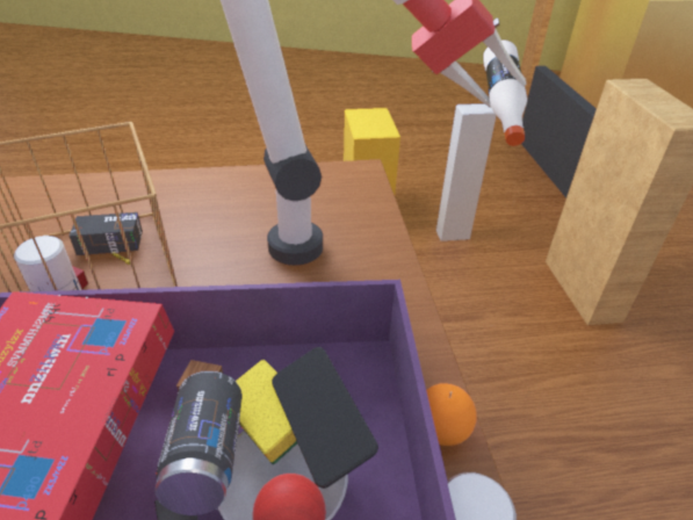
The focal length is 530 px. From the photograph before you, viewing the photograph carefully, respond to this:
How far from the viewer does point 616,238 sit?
1.586 metres

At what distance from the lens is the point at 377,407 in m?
0.724

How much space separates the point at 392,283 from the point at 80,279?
525 mm

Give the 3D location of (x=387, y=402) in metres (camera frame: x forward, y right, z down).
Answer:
(0.731, 0.056, 0.195)

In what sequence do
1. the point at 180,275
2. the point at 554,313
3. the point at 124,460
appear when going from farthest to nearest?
the point at 554,313, the point at 180,275, the point at 124,460

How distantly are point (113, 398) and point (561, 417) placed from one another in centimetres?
129.9

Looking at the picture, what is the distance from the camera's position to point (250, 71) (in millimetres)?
741

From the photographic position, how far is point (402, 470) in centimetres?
65.5

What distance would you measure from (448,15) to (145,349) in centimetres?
64.3

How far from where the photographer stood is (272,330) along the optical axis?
0.784 m

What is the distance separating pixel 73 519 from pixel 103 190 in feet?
2.579

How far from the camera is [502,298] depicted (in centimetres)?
186.6

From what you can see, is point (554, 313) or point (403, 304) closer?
point (403, 304)

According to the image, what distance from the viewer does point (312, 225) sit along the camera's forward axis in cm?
99.0

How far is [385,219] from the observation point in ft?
3.511

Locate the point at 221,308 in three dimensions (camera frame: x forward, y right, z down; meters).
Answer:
(0.748, -0.176, 0.068)

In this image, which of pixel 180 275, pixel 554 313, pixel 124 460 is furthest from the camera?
pixel 554 313

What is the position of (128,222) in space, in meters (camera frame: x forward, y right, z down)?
(0.967, -0.397, -0.069)

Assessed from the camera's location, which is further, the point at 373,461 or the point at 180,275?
the point at 180,275

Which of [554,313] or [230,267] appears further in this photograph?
[554,313]

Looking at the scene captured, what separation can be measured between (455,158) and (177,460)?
5.154 feet

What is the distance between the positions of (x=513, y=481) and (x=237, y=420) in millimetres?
1011

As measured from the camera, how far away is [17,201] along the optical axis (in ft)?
3.580
